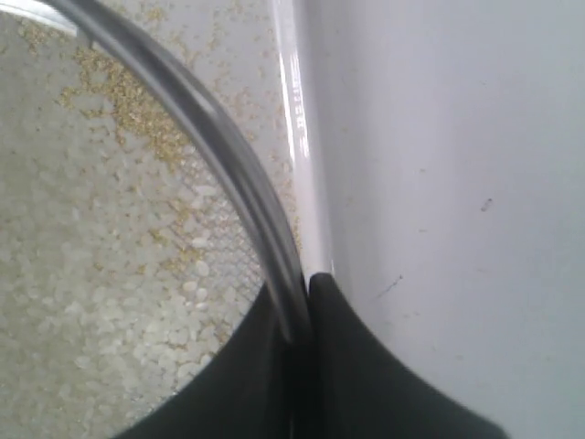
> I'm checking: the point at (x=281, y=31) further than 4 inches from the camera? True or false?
true
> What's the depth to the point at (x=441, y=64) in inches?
8.8
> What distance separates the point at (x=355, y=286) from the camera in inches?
9.2
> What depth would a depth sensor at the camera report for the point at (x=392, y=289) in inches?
9.1
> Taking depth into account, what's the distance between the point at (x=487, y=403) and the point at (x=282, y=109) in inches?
7.1
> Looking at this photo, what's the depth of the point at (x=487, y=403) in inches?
8.9
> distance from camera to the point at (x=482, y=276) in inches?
8.8
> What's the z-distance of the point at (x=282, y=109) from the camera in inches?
9.2
